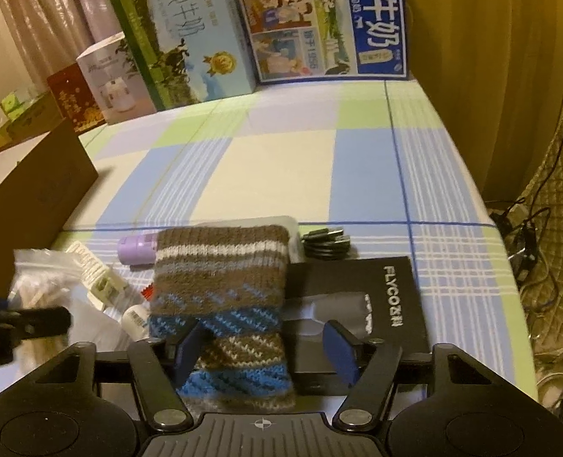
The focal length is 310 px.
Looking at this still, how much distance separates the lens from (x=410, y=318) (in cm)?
16.4

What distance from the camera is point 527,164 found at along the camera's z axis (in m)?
0.655

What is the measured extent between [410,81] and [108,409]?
58.9cm

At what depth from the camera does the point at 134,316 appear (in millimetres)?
206

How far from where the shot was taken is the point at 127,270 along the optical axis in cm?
29.1

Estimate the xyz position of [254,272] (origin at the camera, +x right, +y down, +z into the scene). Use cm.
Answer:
(-1.4, 2.3, 16.6)

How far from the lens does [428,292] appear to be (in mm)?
221

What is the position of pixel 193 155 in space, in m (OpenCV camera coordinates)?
(-0.121, -0.103, 0.419)

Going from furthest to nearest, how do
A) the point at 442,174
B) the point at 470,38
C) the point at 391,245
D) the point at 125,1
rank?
the point at 470,38, the point at 125,1, the point at 442,174, the point at 391,245

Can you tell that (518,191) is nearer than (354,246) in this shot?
No

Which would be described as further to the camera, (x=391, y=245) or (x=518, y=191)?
(x=518, y=191)

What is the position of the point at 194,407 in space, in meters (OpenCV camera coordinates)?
(-0.046, 0.096, 0.146)

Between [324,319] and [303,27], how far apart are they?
48.6 cm

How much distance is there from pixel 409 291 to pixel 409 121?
0.299 metres

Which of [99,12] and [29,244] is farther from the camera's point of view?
[99,12]

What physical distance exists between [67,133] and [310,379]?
1.462 feet

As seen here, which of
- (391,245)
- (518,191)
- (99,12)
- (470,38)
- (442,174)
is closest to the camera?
(391,245)

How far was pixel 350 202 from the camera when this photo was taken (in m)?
0.301

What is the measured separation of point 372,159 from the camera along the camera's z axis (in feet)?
1.128

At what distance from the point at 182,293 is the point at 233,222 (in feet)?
0.491

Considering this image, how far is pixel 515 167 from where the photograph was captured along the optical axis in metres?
0.672

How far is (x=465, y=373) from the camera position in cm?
7.1

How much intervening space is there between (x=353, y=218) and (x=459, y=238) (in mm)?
100
